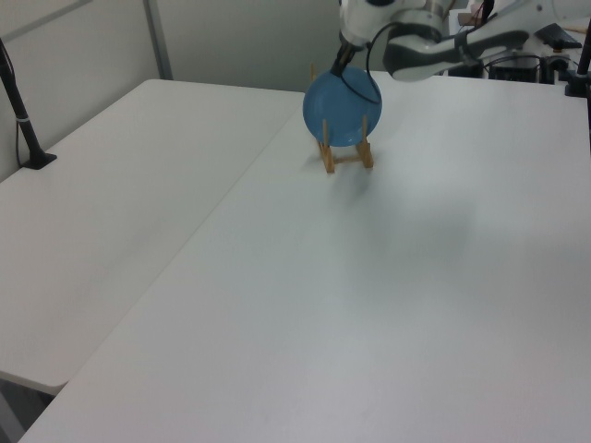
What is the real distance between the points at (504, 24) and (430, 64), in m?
0.141
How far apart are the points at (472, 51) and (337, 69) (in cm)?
35.8
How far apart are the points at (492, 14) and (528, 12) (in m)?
0.058
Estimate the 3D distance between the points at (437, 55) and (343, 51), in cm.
28.0
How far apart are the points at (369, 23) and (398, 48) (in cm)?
7.0
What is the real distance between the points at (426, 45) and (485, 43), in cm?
11.1
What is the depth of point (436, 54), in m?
0.997
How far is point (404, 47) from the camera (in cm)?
102.1
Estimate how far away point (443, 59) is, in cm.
99.2
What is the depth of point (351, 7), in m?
1.036
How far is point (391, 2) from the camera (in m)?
0.982
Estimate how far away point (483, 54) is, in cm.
96.8
